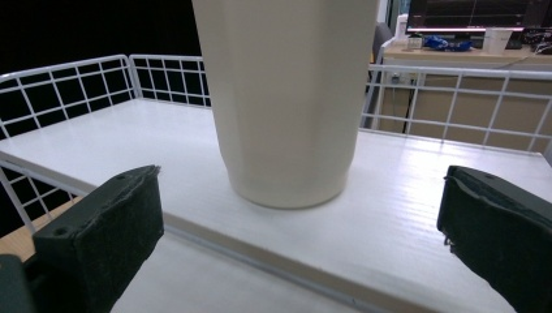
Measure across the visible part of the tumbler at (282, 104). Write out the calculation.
Actual size ≈ 6.9 cm
Endpoints: (211, 104), (362, 104)
Apparent size = 362 - 211 = 151 px
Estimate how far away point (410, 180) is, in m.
0.159
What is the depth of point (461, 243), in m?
0.080
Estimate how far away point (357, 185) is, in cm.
15.6
